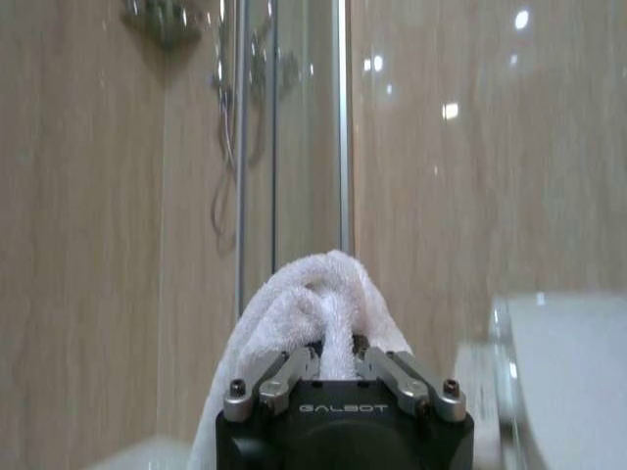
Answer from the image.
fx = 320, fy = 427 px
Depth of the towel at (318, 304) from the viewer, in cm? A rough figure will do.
19
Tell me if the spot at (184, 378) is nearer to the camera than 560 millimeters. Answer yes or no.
no
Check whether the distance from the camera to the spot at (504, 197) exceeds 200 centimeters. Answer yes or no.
no
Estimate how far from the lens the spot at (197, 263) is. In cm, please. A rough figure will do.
128
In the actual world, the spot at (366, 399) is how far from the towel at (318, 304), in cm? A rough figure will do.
6
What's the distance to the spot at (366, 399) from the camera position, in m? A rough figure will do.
0.13
